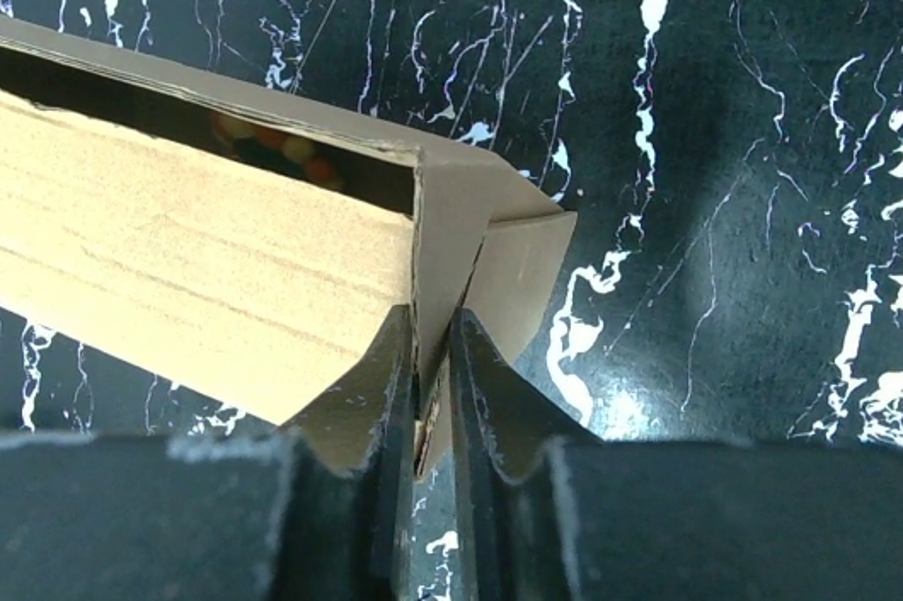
The TCP must translate sideways to align with the box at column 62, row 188, by 3.8 in left.
The box lies at roughly 6.9 in from the camera.
